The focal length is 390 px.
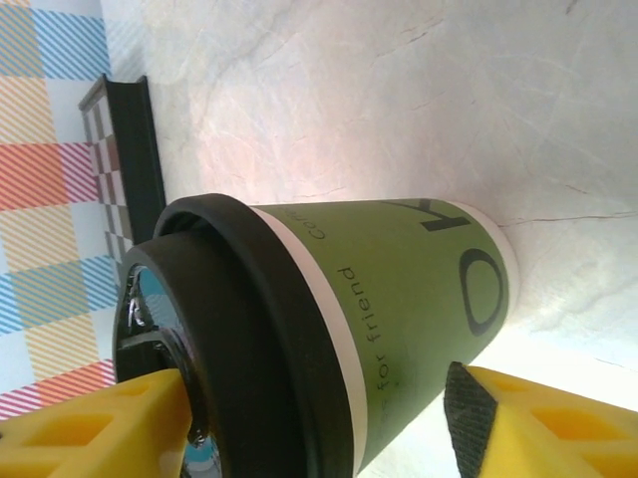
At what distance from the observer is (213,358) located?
0.069 meters

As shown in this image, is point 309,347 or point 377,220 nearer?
point 309,347

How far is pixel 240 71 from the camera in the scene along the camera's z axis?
27.2 centimetres

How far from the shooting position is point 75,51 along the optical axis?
553 mm

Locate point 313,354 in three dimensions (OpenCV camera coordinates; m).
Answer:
(0.000, 0.021, 0.072)

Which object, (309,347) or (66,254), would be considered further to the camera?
(66,254)

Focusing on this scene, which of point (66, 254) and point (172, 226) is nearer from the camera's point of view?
point (172, 226)

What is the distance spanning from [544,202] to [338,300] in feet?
0.311

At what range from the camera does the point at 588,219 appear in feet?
0.407

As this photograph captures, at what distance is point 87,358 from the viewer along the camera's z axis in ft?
2.035

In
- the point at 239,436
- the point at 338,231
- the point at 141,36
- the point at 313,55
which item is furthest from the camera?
the point at 141,36

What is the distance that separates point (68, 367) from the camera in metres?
0.604

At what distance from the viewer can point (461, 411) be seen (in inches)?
3.25

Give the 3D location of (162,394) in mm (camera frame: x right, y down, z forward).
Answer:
(-29, 30, 75)

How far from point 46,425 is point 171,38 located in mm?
370

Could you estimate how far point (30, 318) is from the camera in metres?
0.563

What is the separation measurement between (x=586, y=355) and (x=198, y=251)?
0.133 meters

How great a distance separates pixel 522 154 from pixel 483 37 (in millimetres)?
45

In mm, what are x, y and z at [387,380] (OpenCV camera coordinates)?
(16, 30, 84)

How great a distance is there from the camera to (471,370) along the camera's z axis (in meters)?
0.081

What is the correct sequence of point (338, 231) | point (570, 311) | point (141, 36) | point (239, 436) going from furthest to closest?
point (141, 36), point (570, 311), point (338, 231), point (239, 436)

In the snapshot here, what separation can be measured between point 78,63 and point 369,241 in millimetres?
634

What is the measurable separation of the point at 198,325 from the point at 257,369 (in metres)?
0.013
